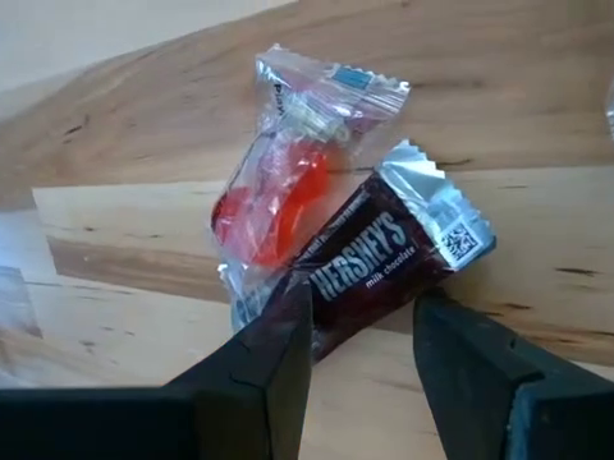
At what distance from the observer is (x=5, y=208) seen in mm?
174

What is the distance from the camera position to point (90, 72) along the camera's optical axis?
12.5cm

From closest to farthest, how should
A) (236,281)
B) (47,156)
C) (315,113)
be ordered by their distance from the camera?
(315,113), (236,281), (47,156)

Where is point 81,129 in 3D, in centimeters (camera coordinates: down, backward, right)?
(-3.2, -13.4, -7.1)

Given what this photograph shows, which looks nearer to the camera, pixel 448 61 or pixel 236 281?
pixel 448 61

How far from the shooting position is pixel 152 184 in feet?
0.405

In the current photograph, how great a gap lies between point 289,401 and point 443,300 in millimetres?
39

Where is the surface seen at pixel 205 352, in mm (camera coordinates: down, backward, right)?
(39, -133, -32)

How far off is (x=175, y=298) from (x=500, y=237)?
0.098 m

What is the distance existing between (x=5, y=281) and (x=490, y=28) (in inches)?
8.49

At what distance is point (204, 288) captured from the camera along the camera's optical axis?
12.4 centimetres

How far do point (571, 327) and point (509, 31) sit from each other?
0.179 feet

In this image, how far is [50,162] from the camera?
5.83 inches

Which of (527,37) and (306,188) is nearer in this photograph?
(527,37)

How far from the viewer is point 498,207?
0.249ft

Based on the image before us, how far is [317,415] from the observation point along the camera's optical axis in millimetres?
115

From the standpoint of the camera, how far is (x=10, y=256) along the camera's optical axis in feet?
0.602
